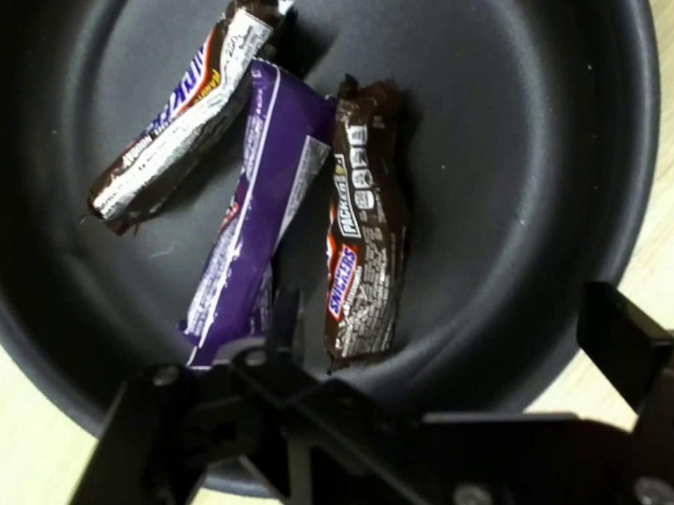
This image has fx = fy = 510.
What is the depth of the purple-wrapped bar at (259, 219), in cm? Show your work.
Real size ≈ 12.0 cm
Opposite edges: (225, 344), (298, 80)
Apparent size = √((298 − 225)² + (344 − 80)²) = 274 px
Distance from the camera = focal length × real size / apparent size = 510 × 12.0 / 274 = 22.3 cm
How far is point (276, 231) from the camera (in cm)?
22.4
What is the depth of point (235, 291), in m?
0.23
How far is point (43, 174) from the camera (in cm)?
25.6
